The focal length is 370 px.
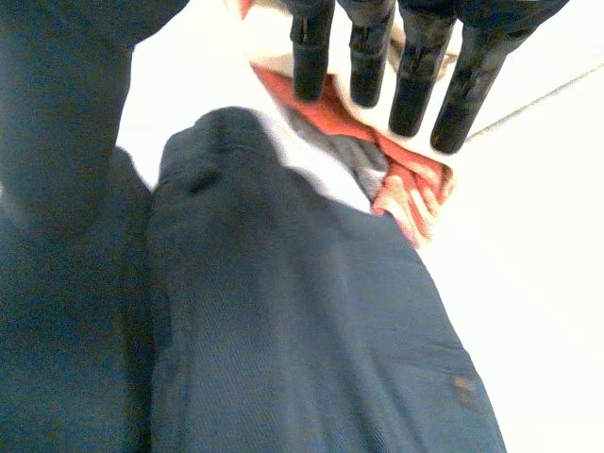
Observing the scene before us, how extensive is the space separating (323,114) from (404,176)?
0.420 ft

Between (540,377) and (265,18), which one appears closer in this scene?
(265,18)

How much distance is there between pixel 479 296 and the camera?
2.162ft

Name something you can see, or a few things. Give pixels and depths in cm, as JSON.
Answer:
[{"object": "orange cloth", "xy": [407, 189], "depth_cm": 45.9}]

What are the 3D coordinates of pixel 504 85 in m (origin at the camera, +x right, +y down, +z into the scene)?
(0.415, -0.279, 0.743)

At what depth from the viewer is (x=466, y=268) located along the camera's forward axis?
70.0 cm

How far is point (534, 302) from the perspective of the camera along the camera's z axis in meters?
0.60

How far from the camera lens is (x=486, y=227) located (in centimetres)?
71.4

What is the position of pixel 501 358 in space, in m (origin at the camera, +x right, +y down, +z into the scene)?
(0.324, 0.216, 0.590)

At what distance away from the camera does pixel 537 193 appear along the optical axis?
26.85 inches

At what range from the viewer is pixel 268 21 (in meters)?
0.34

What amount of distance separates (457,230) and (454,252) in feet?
0.16

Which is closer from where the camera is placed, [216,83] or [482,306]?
[216,83]

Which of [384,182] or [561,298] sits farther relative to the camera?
[561,298]

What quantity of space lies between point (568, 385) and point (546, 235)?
0.24 meters

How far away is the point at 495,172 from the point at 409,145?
1.393 ft

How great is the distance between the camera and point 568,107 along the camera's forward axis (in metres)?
0.72

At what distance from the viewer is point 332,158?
432 millimetres
